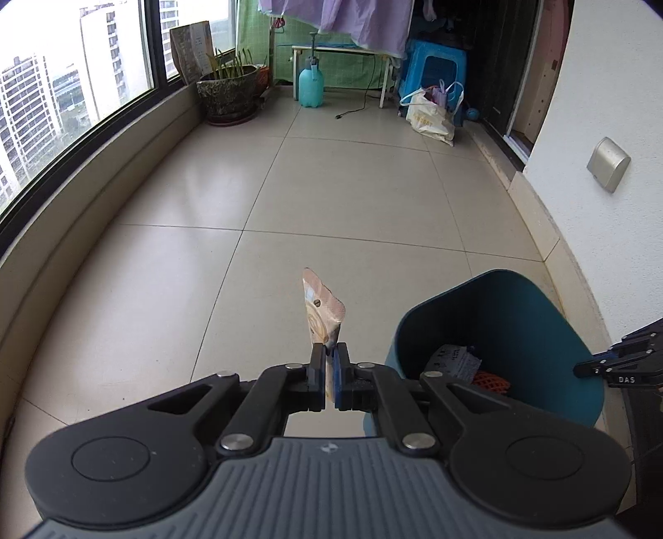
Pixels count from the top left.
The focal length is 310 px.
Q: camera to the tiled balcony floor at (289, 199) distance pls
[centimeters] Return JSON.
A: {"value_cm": 87.0}
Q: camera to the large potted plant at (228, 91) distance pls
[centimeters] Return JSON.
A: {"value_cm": 113.4}
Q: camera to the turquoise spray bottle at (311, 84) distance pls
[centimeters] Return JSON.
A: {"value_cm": 135.3}
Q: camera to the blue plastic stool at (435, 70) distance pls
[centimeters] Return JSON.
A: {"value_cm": 127.2}
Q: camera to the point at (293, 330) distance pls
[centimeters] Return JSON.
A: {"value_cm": 59.1}
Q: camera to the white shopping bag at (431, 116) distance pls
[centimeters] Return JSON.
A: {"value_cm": 121.6}
